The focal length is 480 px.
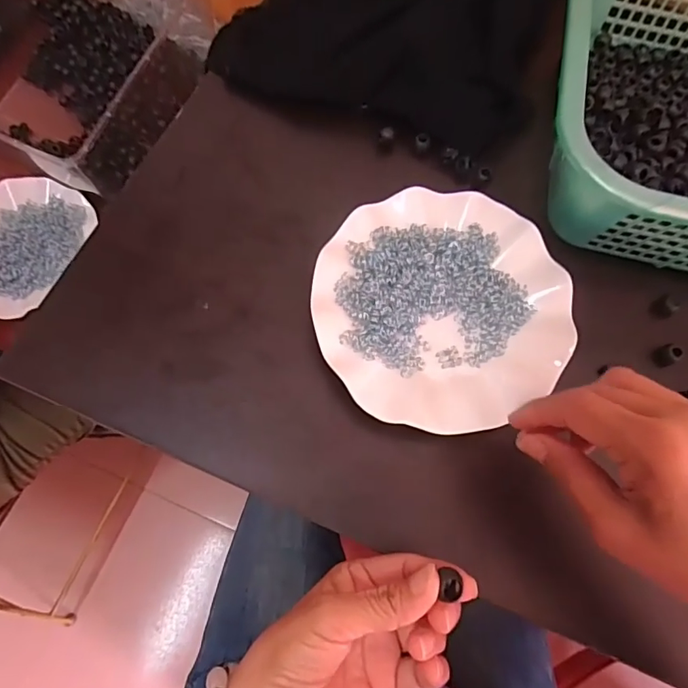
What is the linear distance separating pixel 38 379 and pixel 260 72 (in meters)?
0.313

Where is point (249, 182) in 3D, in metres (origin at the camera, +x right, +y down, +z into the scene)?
(-0.076, -0.130, 0.385)

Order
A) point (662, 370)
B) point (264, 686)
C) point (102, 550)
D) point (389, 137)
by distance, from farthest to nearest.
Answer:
point (102, 550)
point (389, 137)
point (662, 370)
point (264, 686)

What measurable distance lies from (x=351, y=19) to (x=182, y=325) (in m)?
0.299

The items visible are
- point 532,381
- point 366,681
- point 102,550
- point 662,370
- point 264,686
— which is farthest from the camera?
point 102,550

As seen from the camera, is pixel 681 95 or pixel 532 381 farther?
pixel 681 95

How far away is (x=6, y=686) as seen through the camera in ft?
3.398

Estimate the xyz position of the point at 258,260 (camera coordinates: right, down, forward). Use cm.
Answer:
(-6.5, -6.4, 36.5)

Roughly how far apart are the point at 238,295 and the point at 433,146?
0.690 ft

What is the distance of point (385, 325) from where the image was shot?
0.343m

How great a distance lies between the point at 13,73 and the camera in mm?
684

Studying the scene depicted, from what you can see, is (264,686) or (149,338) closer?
(264,686)

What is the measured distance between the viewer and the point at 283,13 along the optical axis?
1.365ft

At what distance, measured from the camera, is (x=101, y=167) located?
1.884 feet

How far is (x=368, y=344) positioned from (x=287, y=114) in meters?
0.226

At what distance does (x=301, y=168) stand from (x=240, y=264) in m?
0.103

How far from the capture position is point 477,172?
400 millimetres

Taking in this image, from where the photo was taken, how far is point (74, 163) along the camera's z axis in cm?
49.3

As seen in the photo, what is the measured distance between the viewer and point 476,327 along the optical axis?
35.3 cm

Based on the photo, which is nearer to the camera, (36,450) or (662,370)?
(662,370)

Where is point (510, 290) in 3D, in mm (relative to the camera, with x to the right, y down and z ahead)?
(124, -40, 356)

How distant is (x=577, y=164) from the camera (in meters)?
0.299

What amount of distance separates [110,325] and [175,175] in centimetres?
12.9
